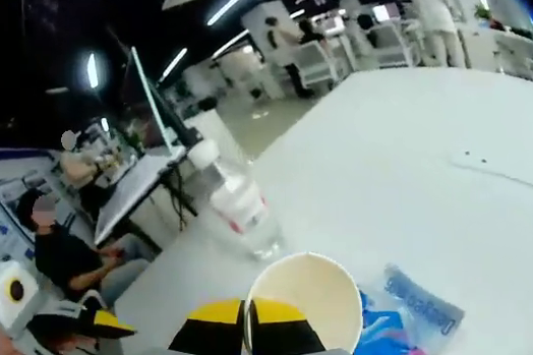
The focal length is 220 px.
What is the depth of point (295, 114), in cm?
280.3
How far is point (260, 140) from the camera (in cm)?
265.5
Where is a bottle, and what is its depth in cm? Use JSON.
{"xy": [233, 193], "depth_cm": 23.2}
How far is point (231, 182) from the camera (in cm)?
23.2
